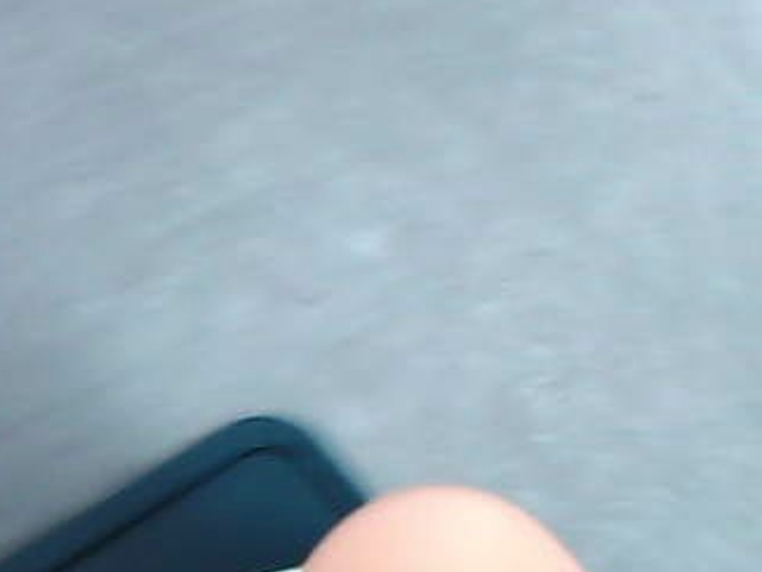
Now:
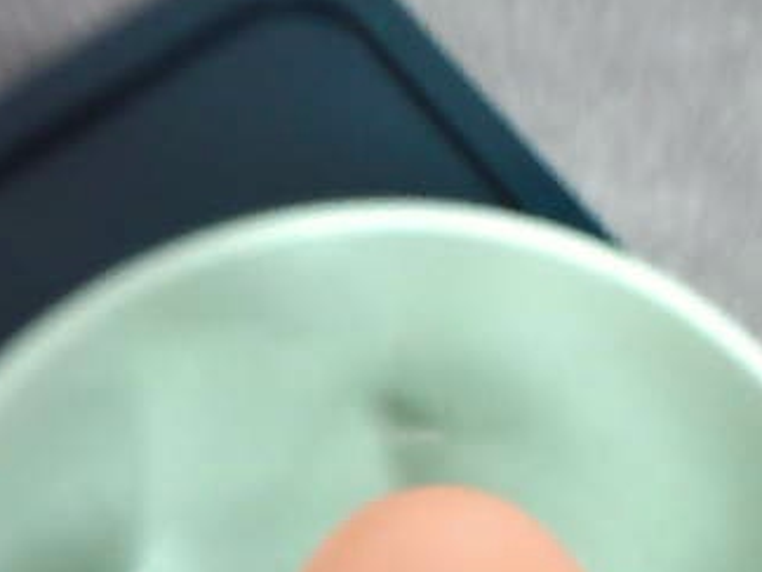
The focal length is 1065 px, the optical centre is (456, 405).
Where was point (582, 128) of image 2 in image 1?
hidden
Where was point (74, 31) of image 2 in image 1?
[139, 466]
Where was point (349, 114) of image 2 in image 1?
[296, 512]
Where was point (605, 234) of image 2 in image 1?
out of view
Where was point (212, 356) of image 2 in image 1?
out of view
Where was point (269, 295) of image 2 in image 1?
out of view
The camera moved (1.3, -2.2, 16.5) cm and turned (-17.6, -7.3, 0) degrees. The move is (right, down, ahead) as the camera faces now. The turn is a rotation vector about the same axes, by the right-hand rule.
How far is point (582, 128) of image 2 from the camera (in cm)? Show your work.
Match in image 1: hidden, so can't triangulate
Estimated depth ~ 22.1 cm
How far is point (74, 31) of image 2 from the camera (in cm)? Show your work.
Match in image 1: (139, 466)
Lens distortion: small
With the camera's turn undone = (139, 466) rotated by (17.6, 7.3, 0) degrees = (276, 136)
Disparity in x = 276 - 74 = 202 px
Pixels from centre = 276 - 456 = -180 px
Depth = (focal length * move right - pixels from centre * move ahead) / disparity = (1065 * 1.3 - (-180) * 16.5) / 202 = (1384.5 - (-2970)) / 202 = 4354.5 / 202 = 21.6 cm
